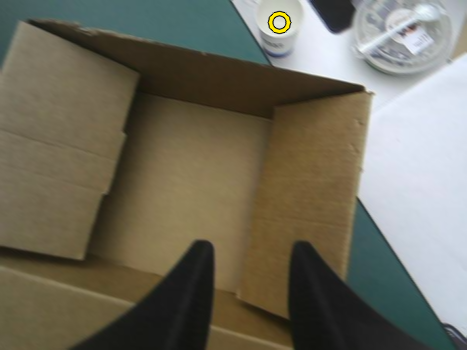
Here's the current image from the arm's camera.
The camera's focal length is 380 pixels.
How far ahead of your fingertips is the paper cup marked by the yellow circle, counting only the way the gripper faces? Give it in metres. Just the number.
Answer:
0.434
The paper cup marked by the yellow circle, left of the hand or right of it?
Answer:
right
